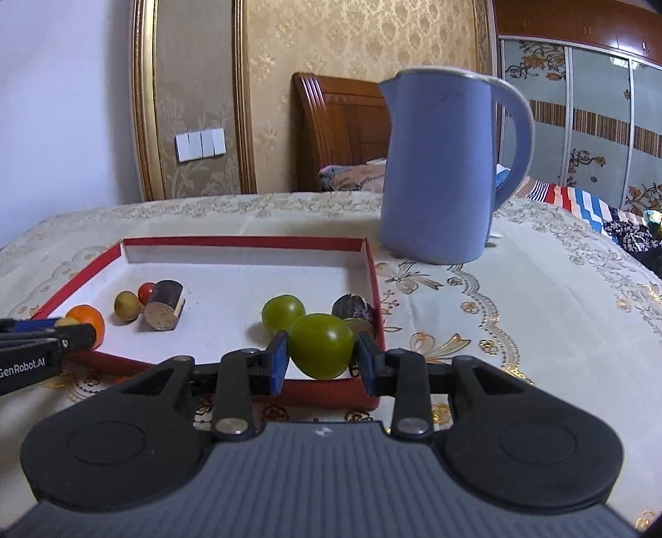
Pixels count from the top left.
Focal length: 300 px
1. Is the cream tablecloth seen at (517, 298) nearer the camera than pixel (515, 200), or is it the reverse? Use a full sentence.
Of the cream tablecloth seen at (517, 298) and pixel (515, 200), the lower depth value goes to the cream tablecloth seen at (517, 298).
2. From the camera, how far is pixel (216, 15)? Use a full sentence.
The estimated depth of pixel (216, 15) from the camera is 77 centimeters.
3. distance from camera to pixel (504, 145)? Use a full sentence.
The camera is separated from pixel (504, 145) by 297 centimeters.
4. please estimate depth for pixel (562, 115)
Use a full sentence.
The range from the camera to pixel (562, 115) is 224 centimeters.
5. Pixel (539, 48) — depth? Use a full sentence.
Pixel (539, 48) appears at a camera distance of 210 centimeters.
